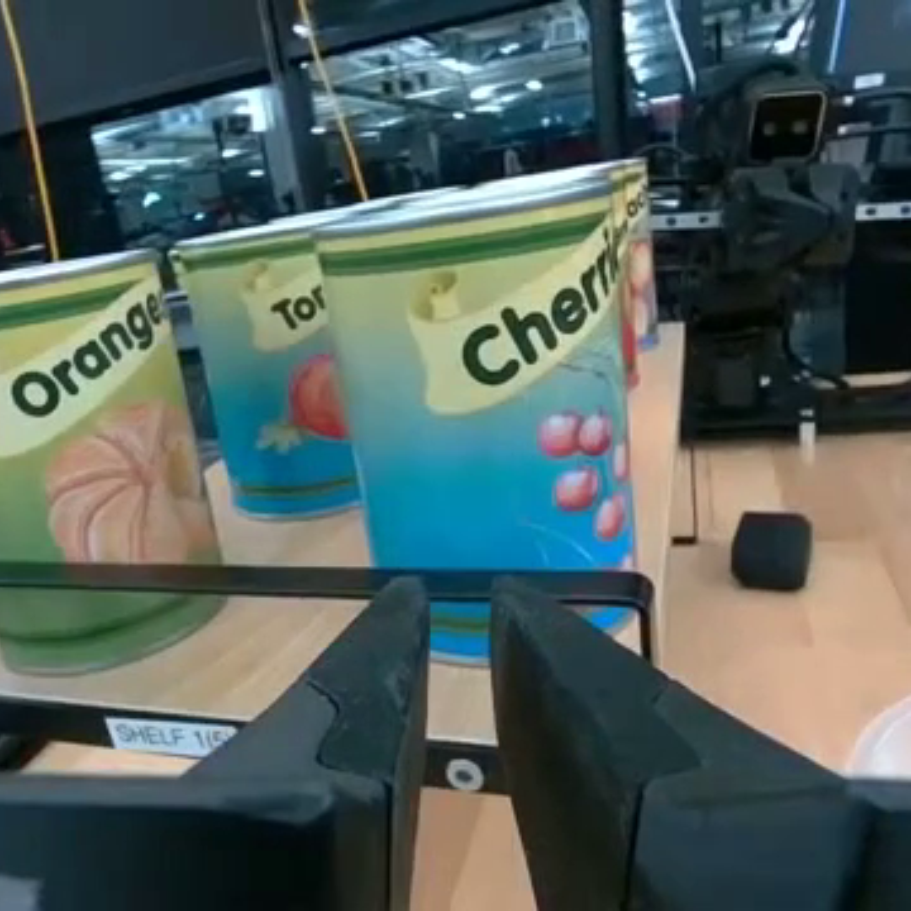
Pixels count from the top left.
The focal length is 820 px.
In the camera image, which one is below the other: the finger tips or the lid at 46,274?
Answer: the finger tips
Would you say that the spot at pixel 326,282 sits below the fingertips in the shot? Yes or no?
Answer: no
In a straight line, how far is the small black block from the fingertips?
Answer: 42.6 cm
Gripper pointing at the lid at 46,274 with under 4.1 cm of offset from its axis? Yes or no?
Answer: no
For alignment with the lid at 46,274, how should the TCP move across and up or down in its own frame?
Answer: left 8.6 cm, then up 3.2 cm
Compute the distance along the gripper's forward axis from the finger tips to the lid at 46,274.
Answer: 9.3 cm
